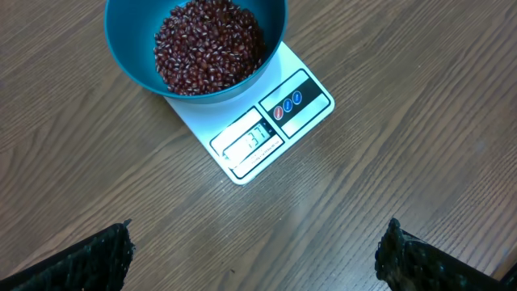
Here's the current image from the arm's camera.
1. Does the extended centerline of the gripper come within 2.7 cm of the scale at (311, 109)?
No
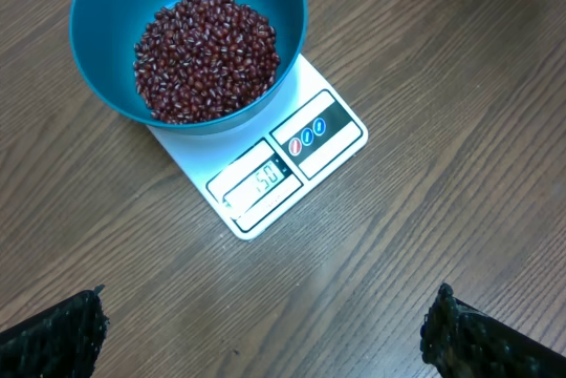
2. Does the extended centerline of the gripper come within 2.7 cm of the white scale at (324, 140)?
No
